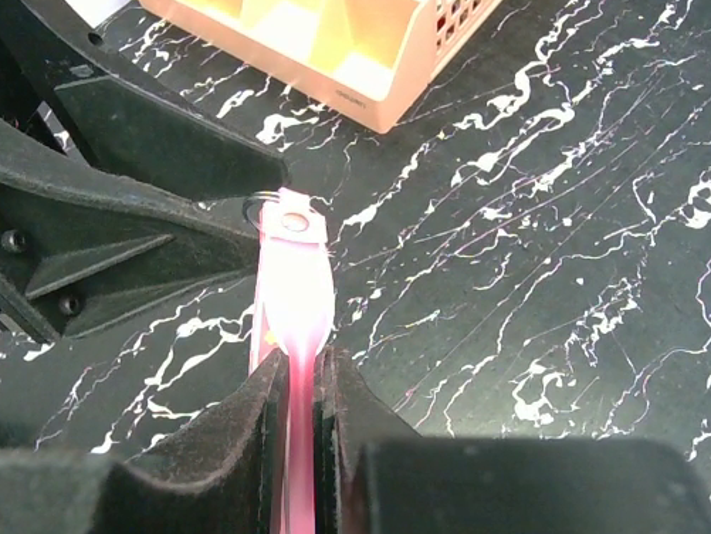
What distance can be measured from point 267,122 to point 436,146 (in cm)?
15.3

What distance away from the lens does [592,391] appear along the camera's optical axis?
14.60 inches

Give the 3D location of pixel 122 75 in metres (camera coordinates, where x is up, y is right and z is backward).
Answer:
(0.065, -0.079, -0.189)

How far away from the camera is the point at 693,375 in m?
0.367

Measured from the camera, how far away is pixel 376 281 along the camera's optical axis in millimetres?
425

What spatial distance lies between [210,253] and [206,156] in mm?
45

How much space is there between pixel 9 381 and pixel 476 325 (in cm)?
36.6

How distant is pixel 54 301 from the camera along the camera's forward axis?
0.178 meters

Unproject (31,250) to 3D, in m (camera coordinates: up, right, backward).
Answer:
(0.005, -0.102, -0.171)

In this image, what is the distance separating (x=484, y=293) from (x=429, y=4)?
0.220m

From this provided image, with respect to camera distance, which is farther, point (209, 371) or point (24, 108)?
point (209, 371)

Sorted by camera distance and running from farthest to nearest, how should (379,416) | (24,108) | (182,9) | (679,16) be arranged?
(182,9) → (679,16) → (24,108) → (379,416)

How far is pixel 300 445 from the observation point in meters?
0.136

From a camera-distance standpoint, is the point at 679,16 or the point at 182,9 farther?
the point at 182,9

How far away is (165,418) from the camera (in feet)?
1.308

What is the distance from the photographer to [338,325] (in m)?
0.413

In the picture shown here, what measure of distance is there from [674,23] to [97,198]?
0.521m

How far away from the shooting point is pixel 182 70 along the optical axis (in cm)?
54.8

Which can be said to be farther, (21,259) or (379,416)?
(21,259)

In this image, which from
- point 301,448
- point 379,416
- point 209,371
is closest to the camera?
point 379,416

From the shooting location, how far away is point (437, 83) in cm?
50.0

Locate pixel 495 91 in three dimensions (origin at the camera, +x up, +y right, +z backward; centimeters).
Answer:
(14.9, 12.0, -48.8)

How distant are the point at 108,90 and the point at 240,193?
58mm
